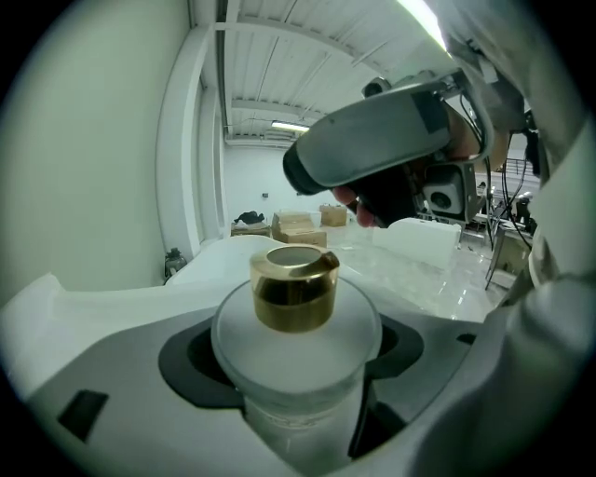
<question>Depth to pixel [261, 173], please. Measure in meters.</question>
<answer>around 3.969 m</answer>
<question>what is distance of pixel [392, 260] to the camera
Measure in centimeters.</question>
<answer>around 193.2 cm</answer>
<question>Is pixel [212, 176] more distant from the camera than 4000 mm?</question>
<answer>no</answer>
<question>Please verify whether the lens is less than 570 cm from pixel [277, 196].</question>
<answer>yes</answer>
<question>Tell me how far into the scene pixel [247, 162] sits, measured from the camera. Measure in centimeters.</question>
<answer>around 372.4 cm</answer>
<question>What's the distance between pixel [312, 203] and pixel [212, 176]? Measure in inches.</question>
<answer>around 145.7 in</answer>
